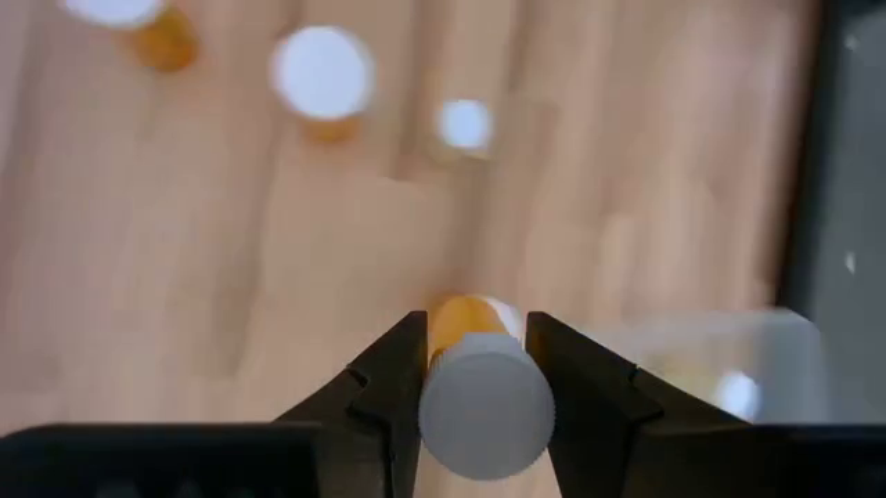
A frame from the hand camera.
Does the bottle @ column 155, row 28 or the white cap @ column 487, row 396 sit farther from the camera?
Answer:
The bottle.
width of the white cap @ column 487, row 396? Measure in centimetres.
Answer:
2.7 cm.
